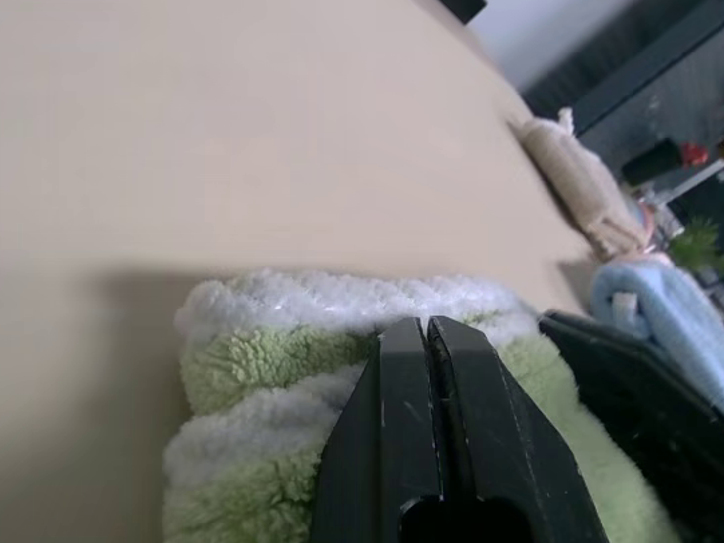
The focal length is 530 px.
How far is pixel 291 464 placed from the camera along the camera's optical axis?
0.218ft

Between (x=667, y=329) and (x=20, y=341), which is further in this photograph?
(x=667, y=329)

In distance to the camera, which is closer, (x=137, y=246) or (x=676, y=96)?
(x=137, y=246)

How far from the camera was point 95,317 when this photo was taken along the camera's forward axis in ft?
0.26

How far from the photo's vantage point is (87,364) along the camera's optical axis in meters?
0.07

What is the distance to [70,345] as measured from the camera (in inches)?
2.89

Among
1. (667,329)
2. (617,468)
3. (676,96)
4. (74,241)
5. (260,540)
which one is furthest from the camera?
(676,96)

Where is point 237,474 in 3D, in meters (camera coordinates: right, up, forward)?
(-0.016, -0.025, 0.065)

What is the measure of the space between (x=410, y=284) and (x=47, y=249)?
0.07 meters

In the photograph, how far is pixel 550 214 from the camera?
15.65 inches

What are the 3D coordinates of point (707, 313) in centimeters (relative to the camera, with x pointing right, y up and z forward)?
(25.4, -3.1, 37.5)

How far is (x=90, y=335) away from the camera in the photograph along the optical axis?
0.08m

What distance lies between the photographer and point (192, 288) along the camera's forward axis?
94 mm

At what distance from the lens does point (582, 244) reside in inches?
16.93

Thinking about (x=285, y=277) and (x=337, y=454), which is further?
(x=285, y=277)

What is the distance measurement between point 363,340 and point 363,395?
0.02m

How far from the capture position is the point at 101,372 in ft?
0.24

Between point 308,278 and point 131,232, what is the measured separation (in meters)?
0.03

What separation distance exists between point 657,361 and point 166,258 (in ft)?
0.41

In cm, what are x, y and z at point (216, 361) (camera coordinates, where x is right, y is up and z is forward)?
(-2.2, -1.4, 7.9)

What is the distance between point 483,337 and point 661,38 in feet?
3.64

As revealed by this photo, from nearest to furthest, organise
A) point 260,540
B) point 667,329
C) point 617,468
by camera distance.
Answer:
point 260,540
point 617,468
point 667,329

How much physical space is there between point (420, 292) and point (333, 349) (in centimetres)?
3.4
